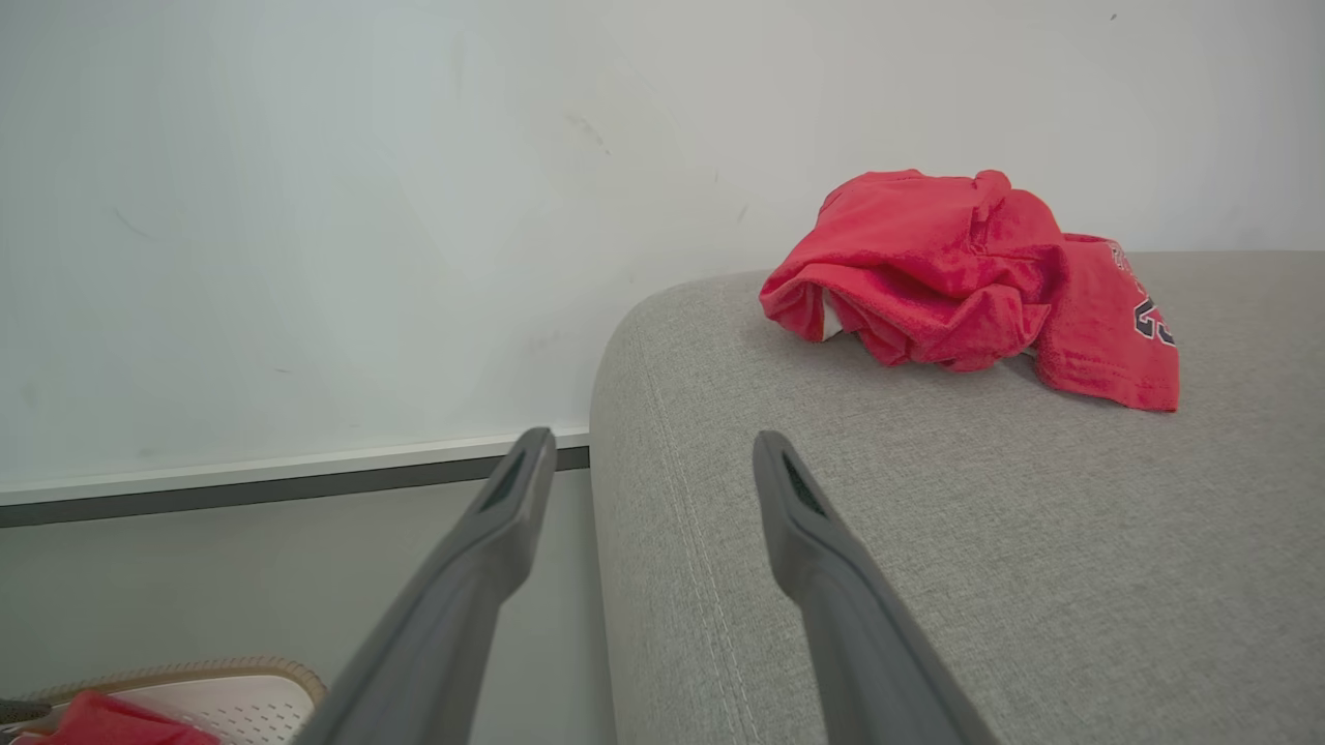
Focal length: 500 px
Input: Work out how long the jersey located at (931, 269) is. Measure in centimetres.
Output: ~18.9 cm
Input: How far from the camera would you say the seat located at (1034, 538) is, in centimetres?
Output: ~19.5 cm
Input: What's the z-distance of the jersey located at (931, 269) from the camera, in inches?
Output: ~9.9 in
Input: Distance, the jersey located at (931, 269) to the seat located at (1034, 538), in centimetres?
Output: ~13.5 cm
